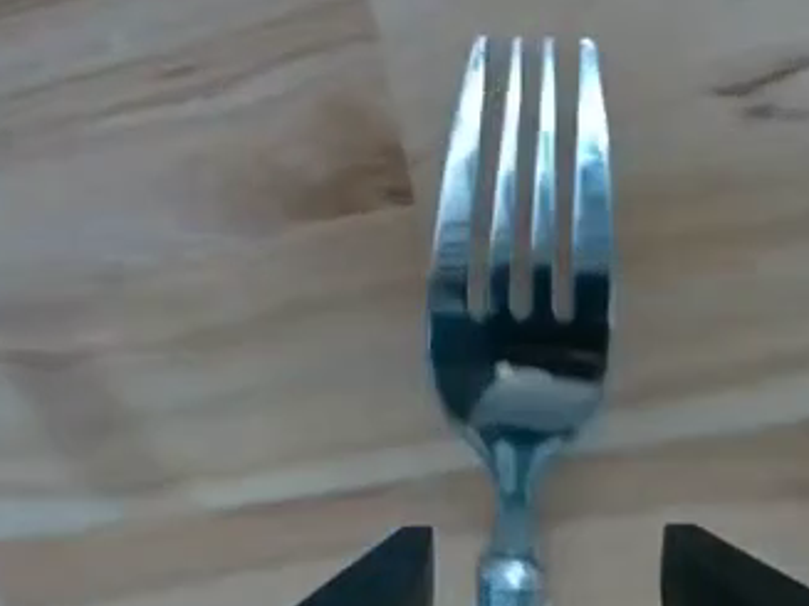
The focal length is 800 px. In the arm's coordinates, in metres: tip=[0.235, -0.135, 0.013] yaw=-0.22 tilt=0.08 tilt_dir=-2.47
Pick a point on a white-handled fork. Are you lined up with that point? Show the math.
White-handled fork: at (520, 345)
Spot straight below the gripper: (553, 471)
Error right in the picture ≈ -0.005 m
Error up in the picture ≈ 0.029 m
Picture right, in the arm's axes = (cos(yaw), sin(yaw)) = (cos(-0.22), sin(-0.22)) = (0.976, -0.218)
Picture up, in the arm's axes = (-sin(yaw), cos(yaw)) = (0.218, 0.976)
Move = error right * picture right + error up * picture up = -0.005 * (0.976, -0.218) + 0.029 * (0.218, 0.976) = (0.001, 0.029) m
Goal = tip + move = (0.235, -0.135) + (0.001, 0.029) = (0.236, -0.106) m
Length of the move = sqrt(0.001^2 + 0.029^2) = 0.029 m
Lined up (within 0.02 m)? 0.029 >= 0.02, so no
